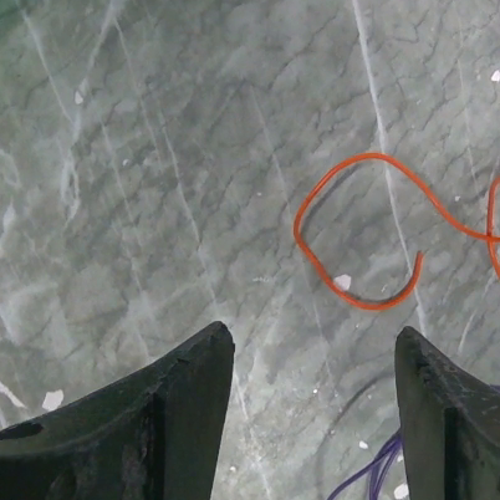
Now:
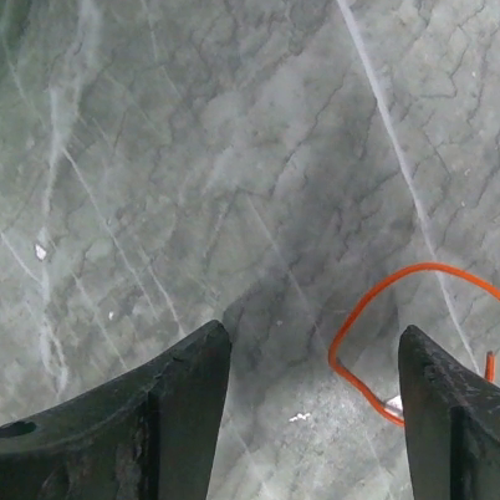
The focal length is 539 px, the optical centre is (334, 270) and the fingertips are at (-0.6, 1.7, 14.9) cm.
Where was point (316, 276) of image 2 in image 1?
[293, 161]
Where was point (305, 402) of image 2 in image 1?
[268, 266]
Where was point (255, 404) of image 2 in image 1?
[228, 261]
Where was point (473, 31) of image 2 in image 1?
out of view
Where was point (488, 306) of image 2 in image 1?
[423, 212]
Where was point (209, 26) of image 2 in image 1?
out of view
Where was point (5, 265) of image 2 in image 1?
[47, 103]
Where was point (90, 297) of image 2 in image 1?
[110, 144]
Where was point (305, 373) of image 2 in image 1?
[272, 241]
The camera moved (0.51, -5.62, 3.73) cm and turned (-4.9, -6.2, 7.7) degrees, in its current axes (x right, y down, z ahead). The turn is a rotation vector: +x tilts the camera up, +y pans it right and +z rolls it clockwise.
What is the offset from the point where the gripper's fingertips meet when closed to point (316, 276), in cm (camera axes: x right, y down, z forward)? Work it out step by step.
In image 1: (293, 161)
Lens distortion: small
With the camera's turn undone = (293, 161) rotated by (4.9, 6.2, -7.7) degrees = (333, 115)
Disparity in y = 115 - 276 = -161 px
Pixels from centre = 115 - 270 = -155 px
Depth = (focal length · move down - pixels from centre · move ahead) / disparity = (539 · (-5.62) - (-155) · 3.73) / (-161) = (-3029.18 - (-578.15)) / (-161) = -2451.03 / (-161) = 15.2 cm
Right of the camera = (x - centre x) · depth / focal length = (316 - 334) · 15.2 / 539 = -0.5 cm
Down from the camera = (y - centre y) · depth / focal length = (276 - 270) · 15.2 / 539 = 0.2 cm
From the fingertips = (right, down, depth) - fingertips = (-0.5, 0.2, 15.2) - (-0.6, 1.7, 14.9) = (0.1, -1.5, 0.3) cm
Between the fingers? maybe
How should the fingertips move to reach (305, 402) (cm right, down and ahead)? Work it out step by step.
In image 1: (268, 266)
Lens distortion: small
With the camera's turn undone = (268, 266) rotated by (4.9, 6.2, -7.7) degrees = (323, 225)
Disparity in y = 225 - 402 = -177 px
Pixels from centre = 225 - 270 = -45 px
Depth = (focal length · move down - pixels from centre · move ahead) / disparity = (539 · (-5.62) - (-45) · 3.73) / (-177) = (-3029.18 - (-167.85)) / (-177) = -2861.33 / (-177) = 16.2 cm
Right of the camera = (x - centre x) · depth / focal length = (305 - 334) · 16.2 / 539 = -0.9 cm
Down from the camera = (y - centre y) · depth / focal length = (402 - 270) · 16.2 / 539 = 4.0 cm
From the fingertips = (right, down, depth) - fingertips = (-0.9, 4.0, 16.2) - (-0.6, 1.7, 14.9) = (-0.3, 2.3, 1.3) cm
Between the fingers? no
